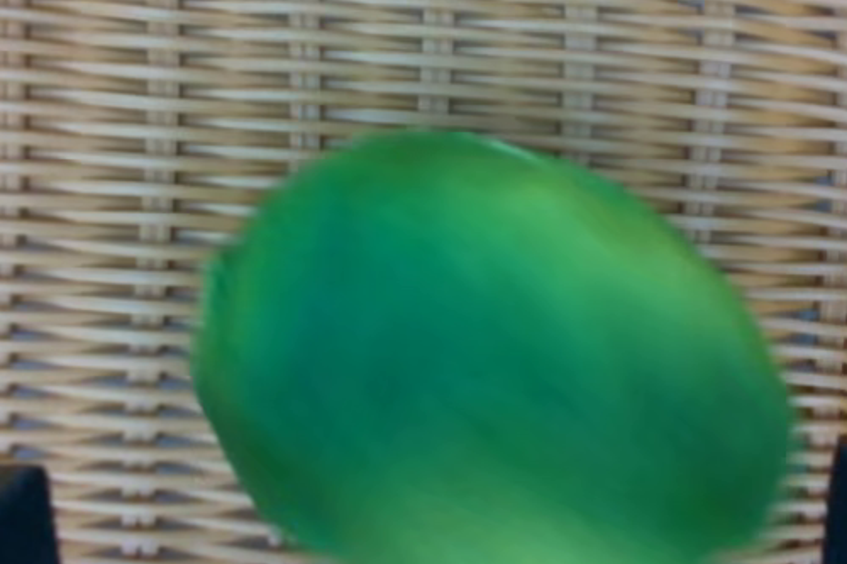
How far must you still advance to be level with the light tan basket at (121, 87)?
~8.4cm.
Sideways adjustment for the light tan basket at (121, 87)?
Left: 5.6cm.
